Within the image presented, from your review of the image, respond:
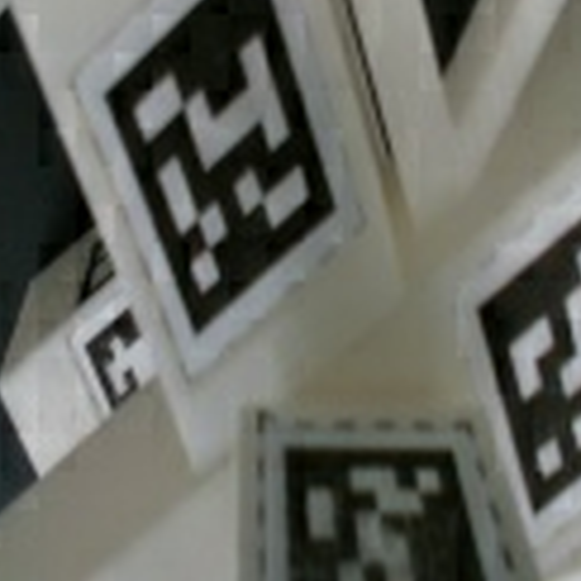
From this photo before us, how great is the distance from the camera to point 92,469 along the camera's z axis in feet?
0.41

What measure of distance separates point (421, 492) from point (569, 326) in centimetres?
2.7

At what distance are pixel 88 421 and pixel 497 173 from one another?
116 millimetres

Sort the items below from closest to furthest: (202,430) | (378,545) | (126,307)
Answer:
(378,545), (202,430), (126,307)

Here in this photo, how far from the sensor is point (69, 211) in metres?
0.20

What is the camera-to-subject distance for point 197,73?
0.299 ft

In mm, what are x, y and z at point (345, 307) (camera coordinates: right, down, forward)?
(7, 1, 98)

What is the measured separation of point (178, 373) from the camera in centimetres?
10.0

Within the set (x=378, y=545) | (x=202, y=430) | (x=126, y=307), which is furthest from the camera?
(x=126, y=307)

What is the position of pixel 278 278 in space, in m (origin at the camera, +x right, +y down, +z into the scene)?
(-0.002, -0.001, 0.097)

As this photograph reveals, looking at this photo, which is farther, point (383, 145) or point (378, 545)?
point (383, 145)

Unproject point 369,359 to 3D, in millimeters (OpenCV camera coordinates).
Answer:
(10, 5, 100)

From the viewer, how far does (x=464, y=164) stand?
10.2 centimetres

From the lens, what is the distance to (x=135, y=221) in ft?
0.31

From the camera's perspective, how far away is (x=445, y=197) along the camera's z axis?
10.3cm

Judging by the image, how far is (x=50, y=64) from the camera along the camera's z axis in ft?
0.29

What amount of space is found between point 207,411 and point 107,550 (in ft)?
0.07

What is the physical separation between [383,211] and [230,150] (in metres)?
0.02

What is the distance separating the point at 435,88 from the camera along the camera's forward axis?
3.94 inches

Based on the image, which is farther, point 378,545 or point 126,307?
point 126,307

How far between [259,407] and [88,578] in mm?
31
